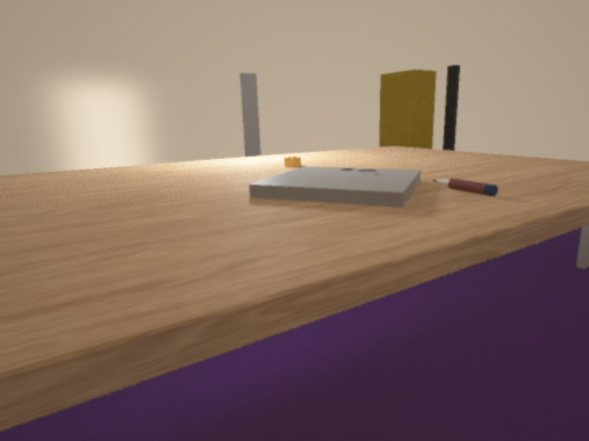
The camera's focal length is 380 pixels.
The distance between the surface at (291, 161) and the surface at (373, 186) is 39.7 centimeters.
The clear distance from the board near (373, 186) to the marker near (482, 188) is 2.3 centimeters.
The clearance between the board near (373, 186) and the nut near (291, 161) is 14.8 centimeters.
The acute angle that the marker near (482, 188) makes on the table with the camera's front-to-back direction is 28 deg.
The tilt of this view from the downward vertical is 75 deg.
